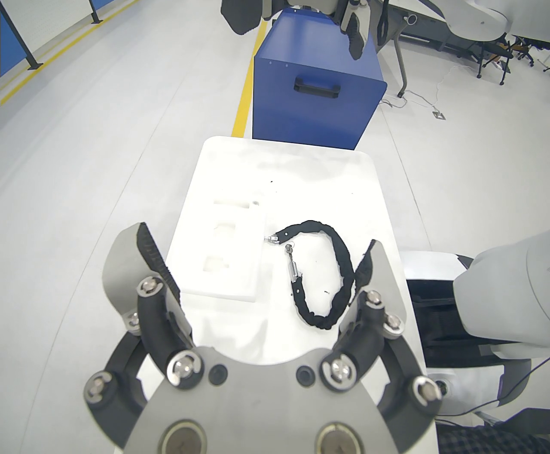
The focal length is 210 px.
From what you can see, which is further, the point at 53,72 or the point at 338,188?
the point at 53,72

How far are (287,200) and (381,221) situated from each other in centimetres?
28.2

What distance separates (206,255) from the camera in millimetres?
474

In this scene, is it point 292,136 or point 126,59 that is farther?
point 126,59

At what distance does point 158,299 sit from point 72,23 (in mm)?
4636

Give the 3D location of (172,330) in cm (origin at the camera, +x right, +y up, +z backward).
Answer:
(-3.3, -3.6, -7.2)

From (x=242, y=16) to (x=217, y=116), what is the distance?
177.3 centimetres

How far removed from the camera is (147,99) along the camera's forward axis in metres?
1.821

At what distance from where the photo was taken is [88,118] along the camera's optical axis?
1.648m

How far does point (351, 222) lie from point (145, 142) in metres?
1.638

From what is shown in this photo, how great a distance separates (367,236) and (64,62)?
12.083ft

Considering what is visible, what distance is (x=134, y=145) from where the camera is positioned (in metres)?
1.520

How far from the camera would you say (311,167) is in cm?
68.3

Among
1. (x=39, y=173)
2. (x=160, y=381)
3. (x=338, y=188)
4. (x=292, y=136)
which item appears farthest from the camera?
(x=39, y=173)

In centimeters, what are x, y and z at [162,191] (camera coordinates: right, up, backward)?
(-65.8, 25.9, -133.5)

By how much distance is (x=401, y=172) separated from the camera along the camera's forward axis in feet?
5.312

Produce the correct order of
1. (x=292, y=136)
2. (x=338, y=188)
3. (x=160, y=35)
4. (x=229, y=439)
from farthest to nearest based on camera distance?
(x=160, y=35) → (x=292, y=136) → (x=338, y=188) → (x=229, y=439)

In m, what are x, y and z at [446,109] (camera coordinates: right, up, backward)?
(2.067, 1.365, -2.158)

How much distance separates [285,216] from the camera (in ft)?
1.898

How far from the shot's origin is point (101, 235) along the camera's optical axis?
3.775 feet

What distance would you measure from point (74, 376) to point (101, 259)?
21.81 inches

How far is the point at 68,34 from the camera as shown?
2555 millimetres

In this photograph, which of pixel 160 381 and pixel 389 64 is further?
pixel 389 64
